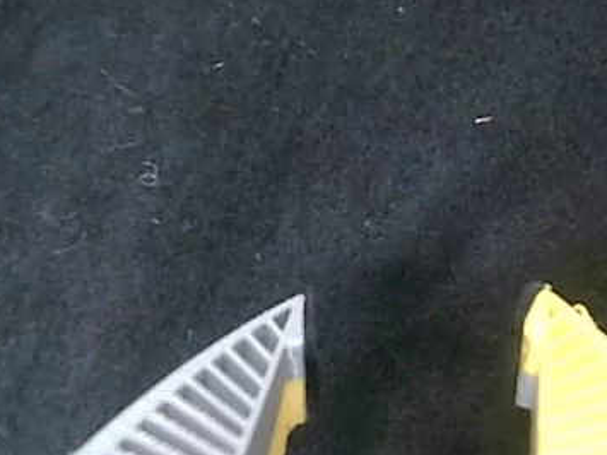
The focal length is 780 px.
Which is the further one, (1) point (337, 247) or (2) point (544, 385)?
(1) point (337, 247)

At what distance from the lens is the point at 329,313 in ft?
0.49

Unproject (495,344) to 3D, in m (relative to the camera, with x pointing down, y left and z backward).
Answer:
(0.023, -0.037, -0.148)

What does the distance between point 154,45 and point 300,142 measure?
0.111ft

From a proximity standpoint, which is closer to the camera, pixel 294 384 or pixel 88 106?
pixel 294 384

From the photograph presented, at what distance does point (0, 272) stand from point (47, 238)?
0.01 meters

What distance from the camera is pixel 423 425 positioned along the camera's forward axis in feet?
0.48

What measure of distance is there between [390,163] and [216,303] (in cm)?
4.3

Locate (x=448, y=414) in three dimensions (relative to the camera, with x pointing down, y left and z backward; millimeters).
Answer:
(36, -28, -148)

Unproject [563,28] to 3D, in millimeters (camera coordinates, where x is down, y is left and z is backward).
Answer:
(-40, -52, -151)

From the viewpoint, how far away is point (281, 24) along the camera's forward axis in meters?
0.15

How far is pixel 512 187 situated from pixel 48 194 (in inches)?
3.50

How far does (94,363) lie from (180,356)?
1.6 centimetres

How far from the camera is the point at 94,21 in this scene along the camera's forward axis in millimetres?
153

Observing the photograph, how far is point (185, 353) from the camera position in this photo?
0.15 meters

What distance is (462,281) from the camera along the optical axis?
0.15 meters

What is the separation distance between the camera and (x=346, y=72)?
0.15m

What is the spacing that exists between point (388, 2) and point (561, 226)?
5.6cm

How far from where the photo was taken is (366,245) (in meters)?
0.15

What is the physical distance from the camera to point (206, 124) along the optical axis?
15.1cm

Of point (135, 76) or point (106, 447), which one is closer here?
point (106, 447)
